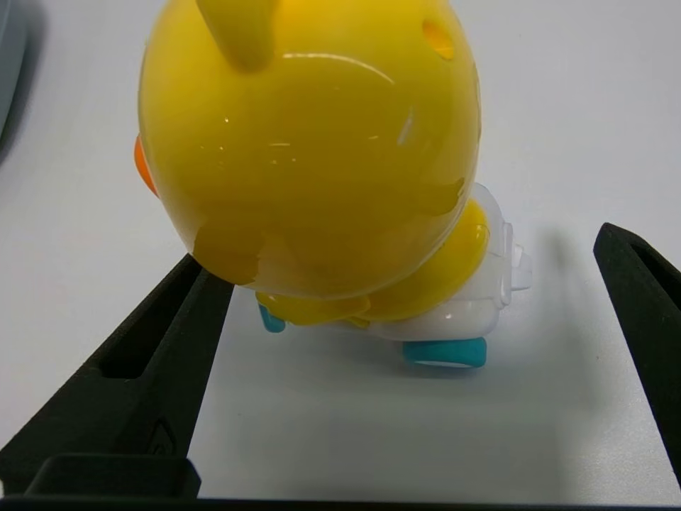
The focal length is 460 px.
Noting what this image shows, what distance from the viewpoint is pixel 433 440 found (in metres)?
0.145

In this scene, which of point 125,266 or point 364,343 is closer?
point 364,343

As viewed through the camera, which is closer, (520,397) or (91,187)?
(520,397)

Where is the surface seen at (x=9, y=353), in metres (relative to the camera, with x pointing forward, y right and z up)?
(0.191, -0.130, -0.039)

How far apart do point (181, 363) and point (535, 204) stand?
0.130 metres

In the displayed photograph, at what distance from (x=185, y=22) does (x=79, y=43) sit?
0.230m

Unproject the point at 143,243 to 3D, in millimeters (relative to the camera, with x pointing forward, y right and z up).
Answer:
(193, -79, 5)

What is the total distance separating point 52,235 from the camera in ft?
0.673

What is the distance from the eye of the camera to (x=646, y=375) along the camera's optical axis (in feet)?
0.291

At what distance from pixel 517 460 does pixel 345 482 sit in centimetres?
5.5

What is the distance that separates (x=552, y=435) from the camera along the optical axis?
13.7 centimetres

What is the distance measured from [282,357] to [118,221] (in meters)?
0.095

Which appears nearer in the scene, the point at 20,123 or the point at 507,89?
the point at 507,89

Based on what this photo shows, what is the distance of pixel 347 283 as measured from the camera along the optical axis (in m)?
0.068

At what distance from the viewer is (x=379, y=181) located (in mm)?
59

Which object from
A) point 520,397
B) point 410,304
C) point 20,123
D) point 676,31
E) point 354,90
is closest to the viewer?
point 354,90

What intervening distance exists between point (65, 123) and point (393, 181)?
0.220 metres

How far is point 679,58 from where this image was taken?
0.166 metres

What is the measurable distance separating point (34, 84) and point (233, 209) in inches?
9.37

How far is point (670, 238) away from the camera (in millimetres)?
146

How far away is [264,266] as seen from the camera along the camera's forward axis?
0.065 m

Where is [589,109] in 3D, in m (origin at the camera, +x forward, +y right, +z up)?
(0.168, 0.095, 0.056)

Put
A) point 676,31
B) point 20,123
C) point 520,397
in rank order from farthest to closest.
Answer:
point 20,123
point 676,31
point 520,397
